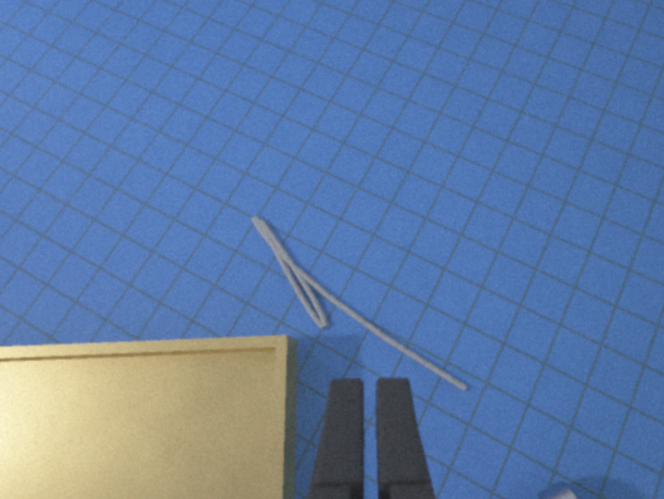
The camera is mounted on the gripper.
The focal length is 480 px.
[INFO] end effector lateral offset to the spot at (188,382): 123 millimetres left.
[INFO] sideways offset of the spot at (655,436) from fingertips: 181 millimetres right.
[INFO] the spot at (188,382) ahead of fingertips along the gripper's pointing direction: 180 millimetres.
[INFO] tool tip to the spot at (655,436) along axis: 143 millimetres.
